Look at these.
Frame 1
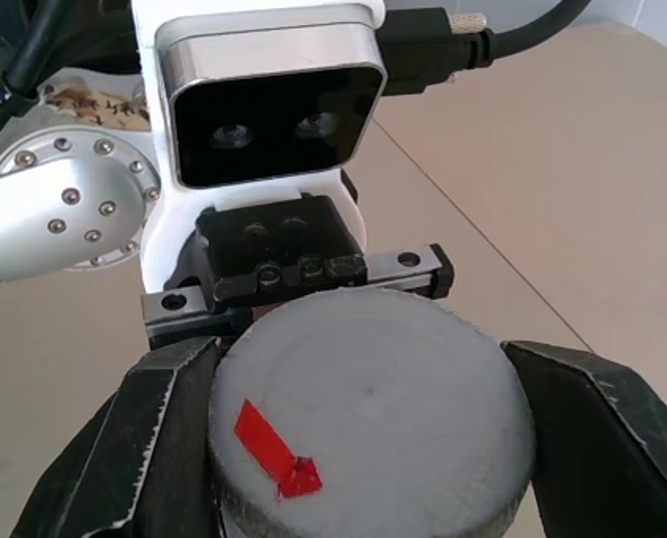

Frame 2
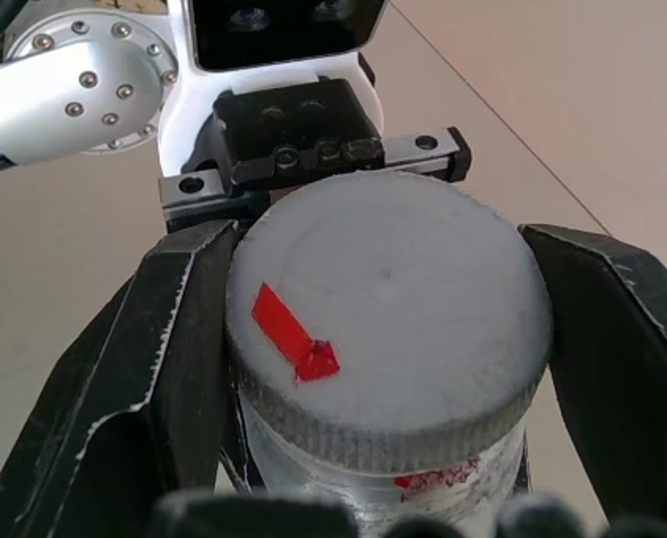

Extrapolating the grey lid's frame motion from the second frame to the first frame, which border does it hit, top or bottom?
bottom
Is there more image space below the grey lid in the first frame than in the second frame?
no
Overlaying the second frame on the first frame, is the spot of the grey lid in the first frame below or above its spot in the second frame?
below
